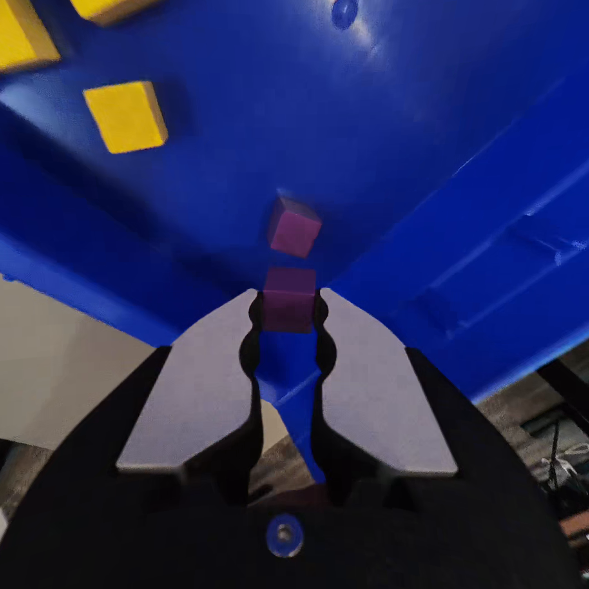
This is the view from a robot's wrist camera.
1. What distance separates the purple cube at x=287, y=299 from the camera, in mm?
~123 mm
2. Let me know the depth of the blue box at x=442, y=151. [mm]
~169 mm
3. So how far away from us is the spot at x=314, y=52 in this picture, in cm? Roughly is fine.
~14 cm
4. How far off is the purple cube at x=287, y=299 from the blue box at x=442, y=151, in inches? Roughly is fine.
~5 in
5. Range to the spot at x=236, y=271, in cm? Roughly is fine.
~18 cm
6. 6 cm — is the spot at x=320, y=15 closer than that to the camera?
Nope
